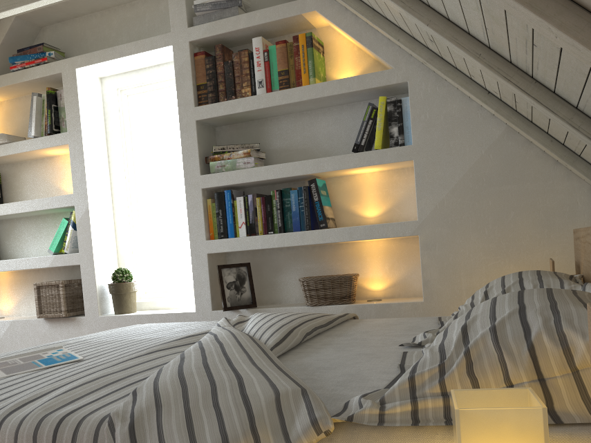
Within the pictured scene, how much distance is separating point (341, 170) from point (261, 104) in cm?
50

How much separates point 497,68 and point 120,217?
2445 mm

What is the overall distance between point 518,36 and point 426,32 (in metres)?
0.71

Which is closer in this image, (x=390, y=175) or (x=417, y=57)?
(x=417, y=57)

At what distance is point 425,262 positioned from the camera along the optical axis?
2617 millimetres

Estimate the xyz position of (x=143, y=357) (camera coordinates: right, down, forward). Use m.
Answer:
(-0.38, 0.34, 1.48)

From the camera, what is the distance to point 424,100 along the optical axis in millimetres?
2638

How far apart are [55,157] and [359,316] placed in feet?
6.81

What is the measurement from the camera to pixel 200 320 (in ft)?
9.85

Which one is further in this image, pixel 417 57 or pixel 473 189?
pixel 473 189

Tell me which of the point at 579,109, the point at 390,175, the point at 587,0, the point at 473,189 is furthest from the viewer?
the point at 390,175

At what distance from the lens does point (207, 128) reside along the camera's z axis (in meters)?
3.13

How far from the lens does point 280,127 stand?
10.1 ft

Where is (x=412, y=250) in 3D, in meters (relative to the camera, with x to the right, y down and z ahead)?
(0.54, 0.14, 2.84)

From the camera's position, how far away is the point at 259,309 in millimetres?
2888

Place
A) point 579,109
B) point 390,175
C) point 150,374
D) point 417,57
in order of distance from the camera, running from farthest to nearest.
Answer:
1. point 390,175
2. point 417,57
3. point 579,109
4. point 150,374

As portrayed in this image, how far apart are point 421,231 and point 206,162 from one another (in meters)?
1.12

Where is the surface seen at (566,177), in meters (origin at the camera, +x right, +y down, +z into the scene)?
(1.06, -0.17, 2.43)

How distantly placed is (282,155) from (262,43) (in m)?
0.53

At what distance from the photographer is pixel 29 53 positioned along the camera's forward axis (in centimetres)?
342

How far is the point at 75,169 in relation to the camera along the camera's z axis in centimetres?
329

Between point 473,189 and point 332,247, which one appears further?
point 332,247

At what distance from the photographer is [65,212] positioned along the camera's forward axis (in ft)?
11.7
